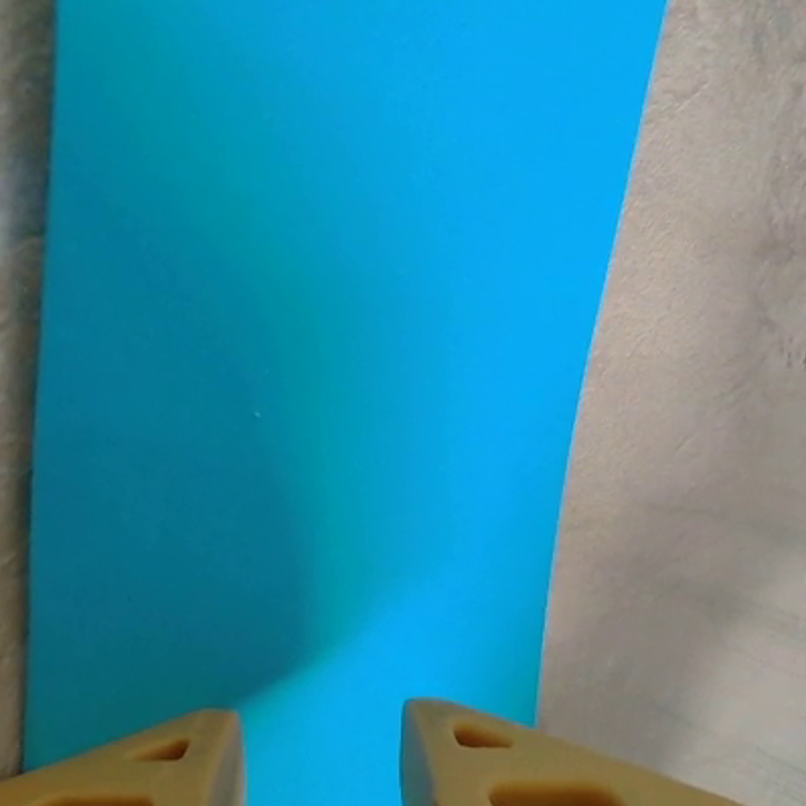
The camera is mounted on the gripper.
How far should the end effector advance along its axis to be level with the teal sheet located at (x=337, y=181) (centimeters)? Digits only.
2.2
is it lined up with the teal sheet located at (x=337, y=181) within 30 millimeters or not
nope
